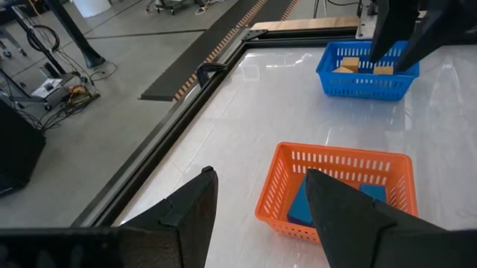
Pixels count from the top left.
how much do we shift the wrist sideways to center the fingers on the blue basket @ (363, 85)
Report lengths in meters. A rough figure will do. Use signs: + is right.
0.20

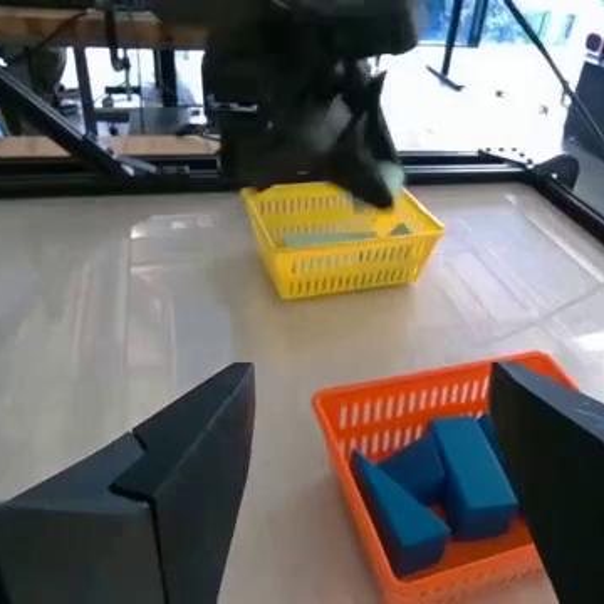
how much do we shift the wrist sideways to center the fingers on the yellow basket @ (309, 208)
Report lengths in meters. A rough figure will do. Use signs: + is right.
-0.03

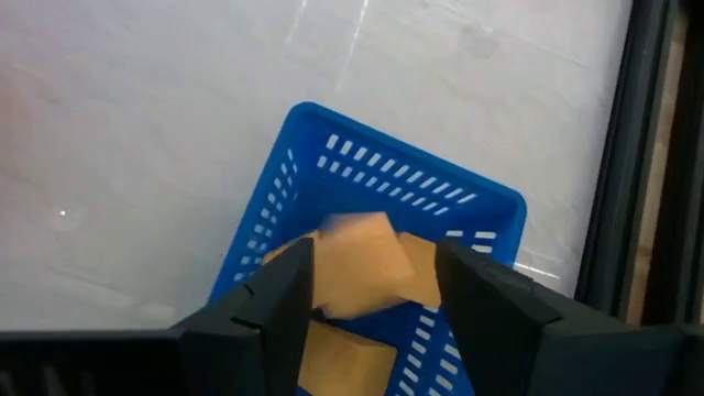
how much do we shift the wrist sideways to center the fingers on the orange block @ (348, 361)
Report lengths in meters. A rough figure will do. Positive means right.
-0.01

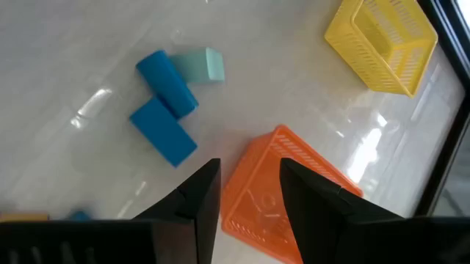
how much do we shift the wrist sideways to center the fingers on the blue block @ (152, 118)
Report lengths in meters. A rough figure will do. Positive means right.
-0.08

